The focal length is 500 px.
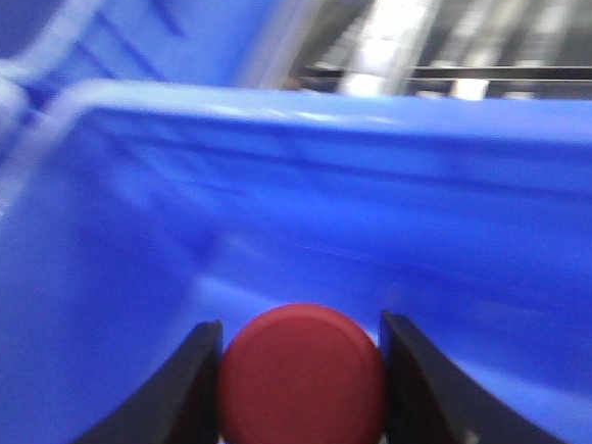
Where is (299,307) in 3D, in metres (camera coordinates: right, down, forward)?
(0.001, 0.018, 0.107)

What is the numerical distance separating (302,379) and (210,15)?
0.38 meters

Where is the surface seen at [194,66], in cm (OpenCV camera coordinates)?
(-8.3, -12.7, 41.2)

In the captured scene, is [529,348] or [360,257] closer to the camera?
[529,348]

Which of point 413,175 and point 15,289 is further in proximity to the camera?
point 15,289

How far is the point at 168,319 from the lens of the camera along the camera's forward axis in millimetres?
385

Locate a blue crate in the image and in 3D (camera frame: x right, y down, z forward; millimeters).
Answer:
(397, 232), at (58, 6, 282)

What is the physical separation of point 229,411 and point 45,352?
0.24 m

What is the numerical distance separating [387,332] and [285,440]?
30 millimetres

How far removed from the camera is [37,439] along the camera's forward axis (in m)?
0.29

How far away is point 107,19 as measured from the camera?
0.34 metres

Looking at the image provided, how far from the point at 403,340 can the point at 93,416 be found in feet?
0.97

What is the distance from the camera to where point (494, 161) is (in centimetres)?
16.7

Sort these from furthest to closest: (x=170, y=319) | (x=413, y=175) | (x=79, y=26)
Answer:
(x=170, y=319) → (x=79, y=26) → (x=413, y=175)

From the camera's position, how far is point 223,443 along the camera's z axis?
10.1 cm

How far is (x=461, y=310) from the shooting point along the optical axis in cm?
31.4

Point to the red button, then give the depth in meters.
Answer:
[303,387], 0.099 meters

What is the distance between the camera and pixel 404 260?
0.33m

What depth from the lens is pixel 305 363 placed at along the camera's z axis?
3.99 inches
